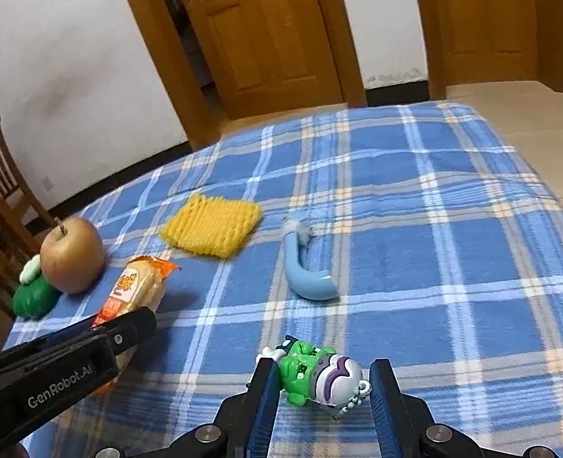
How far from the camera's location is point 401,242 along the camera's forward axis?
0.206 m

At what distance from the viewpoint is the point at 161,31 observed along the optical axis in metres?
1.501

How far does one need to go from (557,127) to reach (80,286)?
182.2cm

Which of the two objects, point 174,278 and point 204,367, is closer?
point 204,367

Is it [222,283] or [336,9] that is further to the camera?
[336,9]

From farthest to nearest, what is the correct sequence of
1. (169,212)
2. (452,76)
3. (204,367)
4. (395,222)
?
(452,76) > (169,212) > (395,222) > (204,367)

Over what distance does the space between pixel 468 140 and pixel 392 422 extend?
27.6 cm

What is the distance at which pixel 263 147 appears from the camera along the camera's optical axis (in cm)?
36.5

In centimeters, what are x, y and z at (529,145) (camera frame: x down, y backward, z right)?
(-39.4, -113.9, 101.4)

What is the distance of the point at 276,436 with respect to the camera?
139mm

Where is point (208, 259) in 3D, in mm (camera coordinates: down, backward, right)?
(22, -255, -55)

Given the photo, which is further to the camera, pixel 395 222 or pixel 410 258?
pixel 395 222

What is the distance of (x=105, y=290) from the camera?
0.275 metres

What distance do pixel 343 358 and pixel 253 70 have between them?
2106 mm

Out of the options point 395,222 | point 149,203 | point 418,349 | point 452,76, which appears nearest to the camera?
point 418,349

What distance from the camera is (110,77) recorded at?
1579 mm

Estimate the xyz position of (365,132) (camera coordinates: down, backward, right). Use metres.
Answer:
(-0.097, -0.323, 0.080)

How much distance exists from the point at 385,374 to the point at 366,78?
1781 millimetres

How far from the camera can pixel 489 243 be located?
182 millimetres

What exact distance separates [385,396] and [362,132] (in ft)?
0.931

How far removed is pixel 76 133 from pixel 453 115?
2.098 meters

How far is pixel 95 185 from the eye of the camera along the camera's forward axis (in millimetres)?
2015

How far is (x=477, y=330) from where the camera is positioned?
14.4cm
